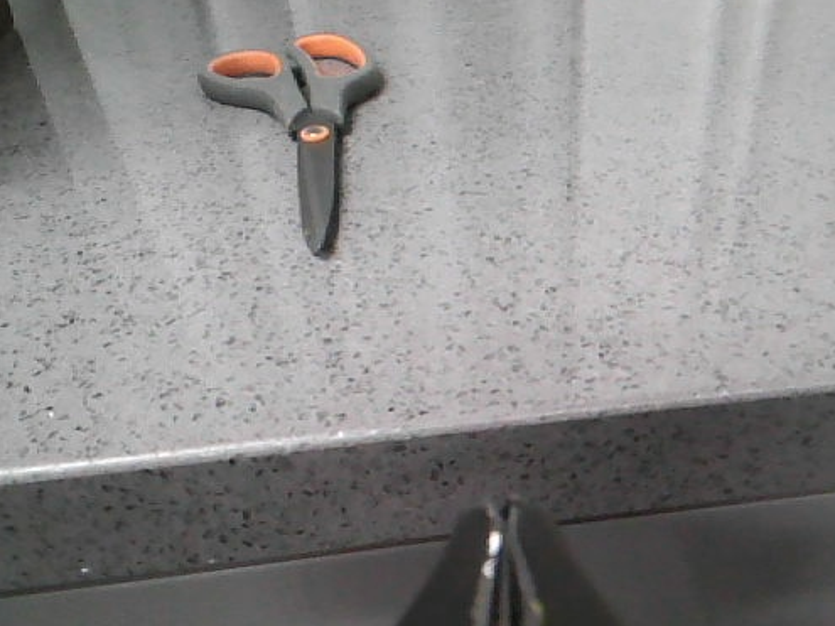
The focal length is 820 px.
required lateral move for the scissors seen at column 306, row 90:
left
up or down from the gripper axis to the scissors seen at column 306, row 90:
up
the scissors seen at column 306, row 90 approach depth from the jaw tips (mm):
294
